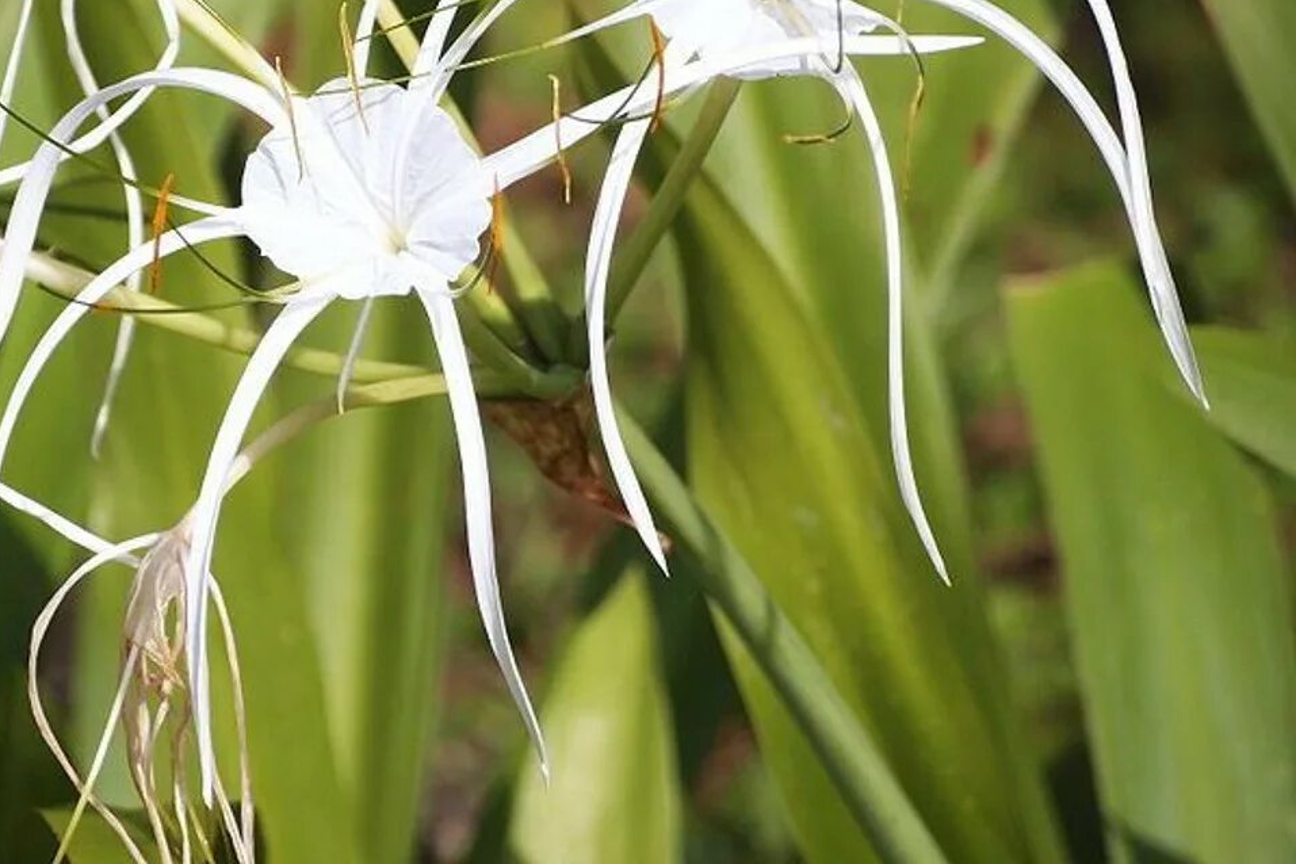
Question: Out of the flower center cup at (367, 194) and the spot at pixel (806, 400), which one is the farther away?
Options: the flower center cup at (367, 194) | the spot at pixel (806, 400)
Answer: the spot at pixel (806, 400)

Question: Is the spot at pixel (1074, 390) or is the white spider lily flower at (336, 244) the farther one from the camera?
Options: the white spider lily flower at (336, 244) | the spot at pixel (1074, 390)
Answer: the spot at pixel (1074, 390)

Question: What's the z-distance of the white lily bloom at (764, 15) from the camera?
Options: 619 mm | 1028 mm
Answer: 619 mm

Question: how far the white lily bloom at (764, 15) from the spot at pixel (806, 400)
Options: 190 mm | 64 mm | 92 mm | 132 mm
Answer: 190 mm

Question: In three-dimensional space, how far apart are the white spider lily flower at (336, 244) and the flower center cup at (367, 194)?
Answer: 13 mm

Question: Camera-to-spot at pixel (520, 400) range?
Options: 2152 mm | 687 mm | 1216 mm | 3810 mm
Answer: 687 mm

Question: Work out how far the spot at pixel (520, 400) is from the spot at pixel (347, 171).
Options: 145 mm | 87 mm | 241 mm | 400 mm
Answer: 87 mm

